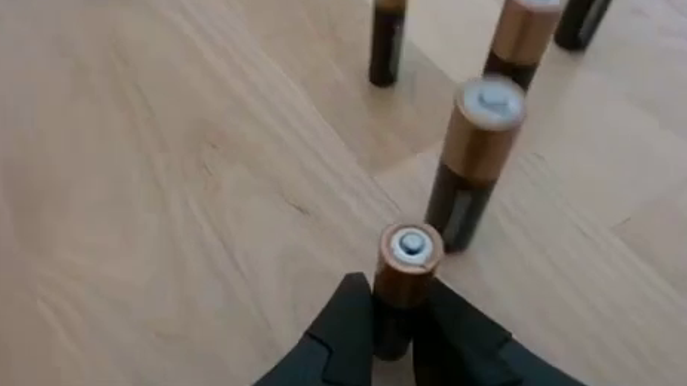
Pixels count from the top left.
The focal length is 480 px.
The offset in depth of the point at (288, 43) relative to the point at (373, 299) is 8.2 cm.
In the real scene, the point at (496, 63) and the point at (661, 251) are separated by 6.6 cm, point to point.
Weighing the point at (196, 171) against the point at (358, 60) for camera distance, the nearer is the point at (196, 171).
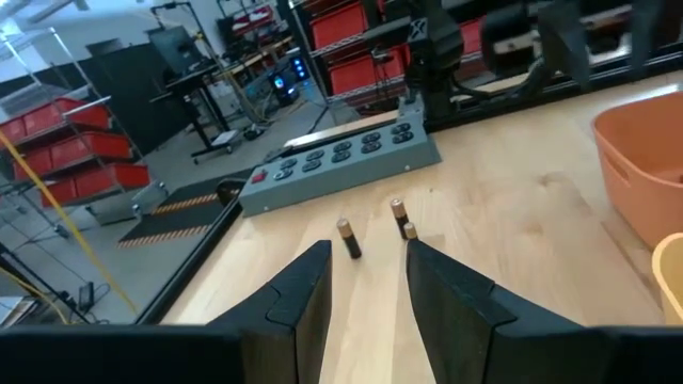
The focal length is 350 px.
The offset in depth of the point at (257, 37) relative to the point at (614, 131) is 497.4 cm.
In the real scene, the point at (250, 56) and the point at (474, 282) are separated by 579.9 cm, point to point.
Weighing the point at (188, 144) against the point at (622, 67) for camera distance, the nearer is the point at (622, 67).
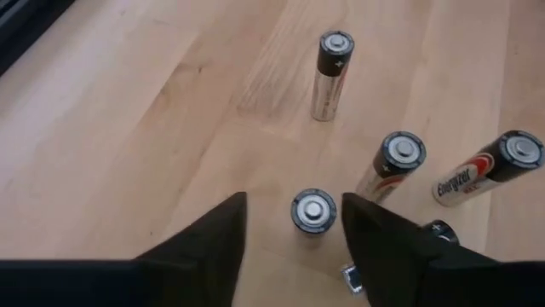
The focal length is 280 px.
The offset in depth of the point at (271, 119) relative to the point at (335, 273) is 3.7 cm.
In the real scene, the point at (335, 273) and the point at (254, 260) are separated by 3.7 cm, point to point.
Weighing the point at (254, 260) against the point at (355, 88) for camera distance, the nearer is the point at (254, 260).
